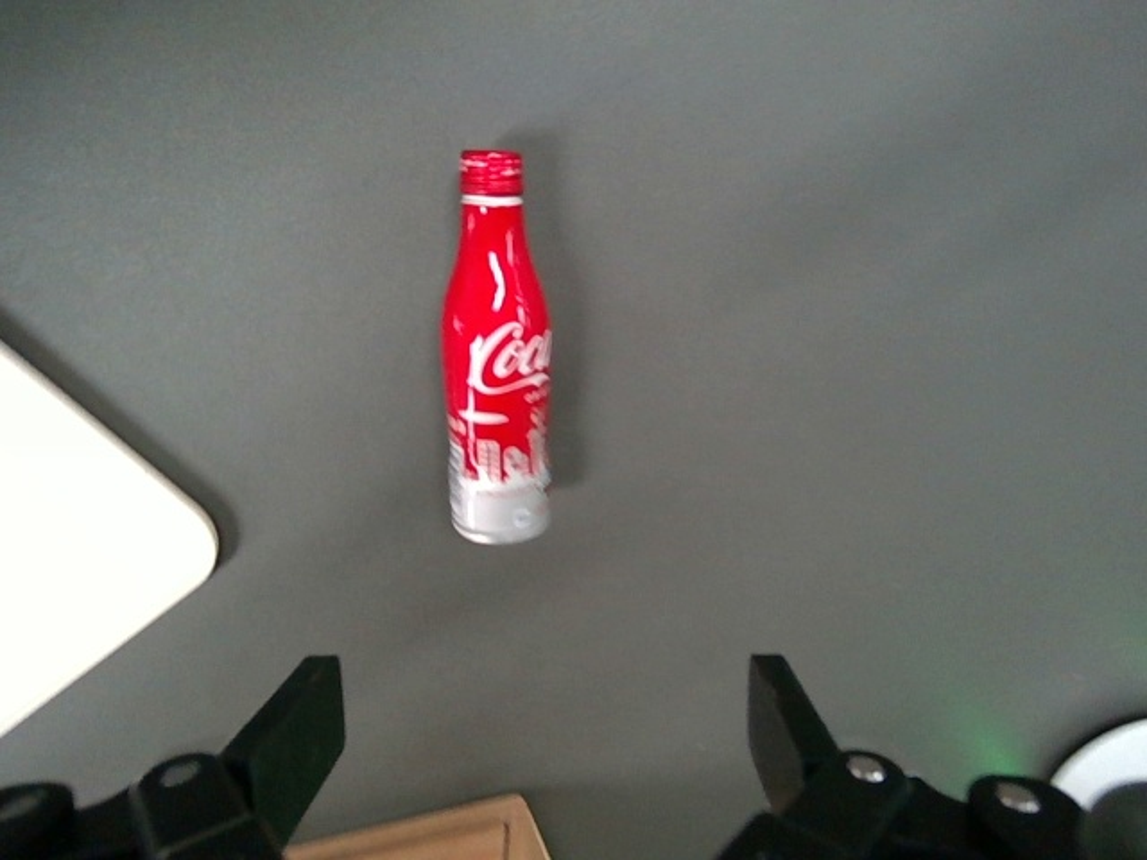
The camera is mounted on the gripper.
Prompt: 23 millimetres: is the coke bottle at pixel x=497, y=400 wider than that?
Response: Yes

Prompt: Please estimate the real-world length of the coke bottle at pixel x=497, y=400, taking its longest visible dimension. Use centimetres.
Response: ~18.5 centimetres

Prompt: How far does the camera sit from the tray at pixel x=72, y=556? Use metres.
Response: ~0.382 metres

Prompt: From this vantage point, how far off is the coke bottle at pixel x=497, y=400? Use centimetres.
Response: ~31.7 centimetres

